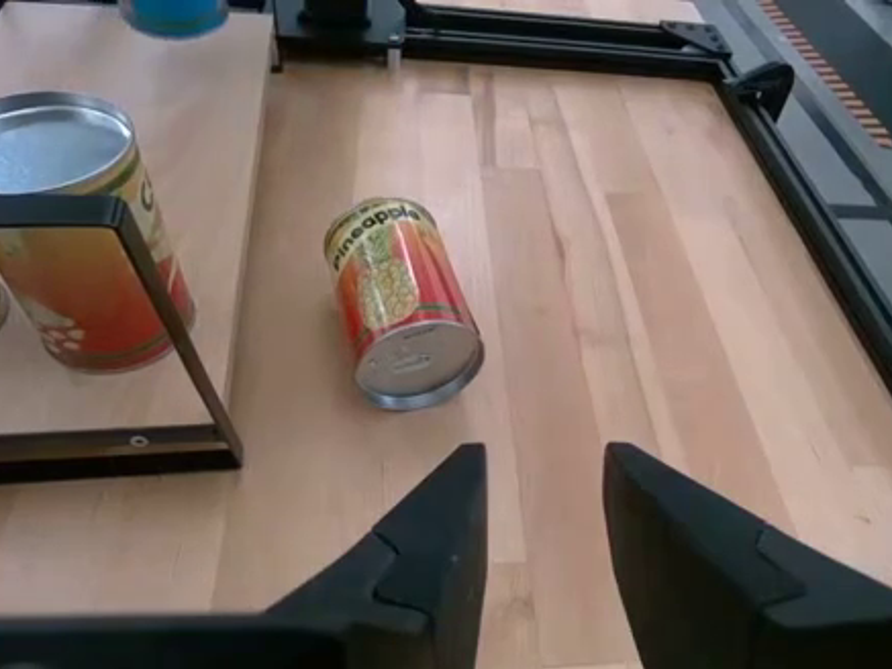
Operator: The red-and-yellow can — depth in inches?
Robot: Roughly 12 inches
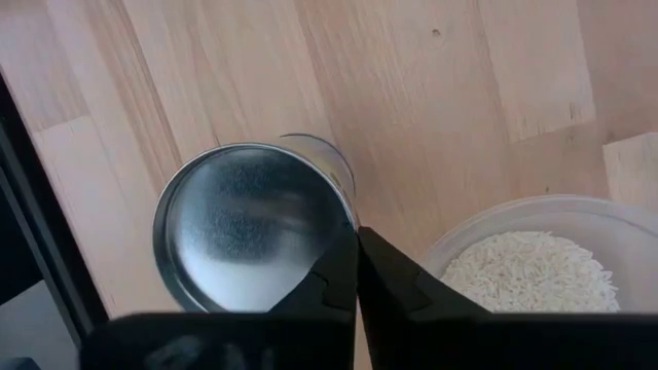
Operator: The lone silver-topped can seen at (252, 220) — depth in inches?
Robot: Roughly 4 inches
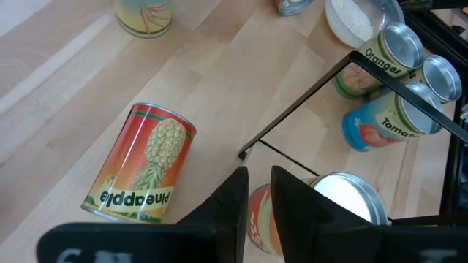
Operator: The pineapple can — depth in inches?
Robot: Roughly 8 inches
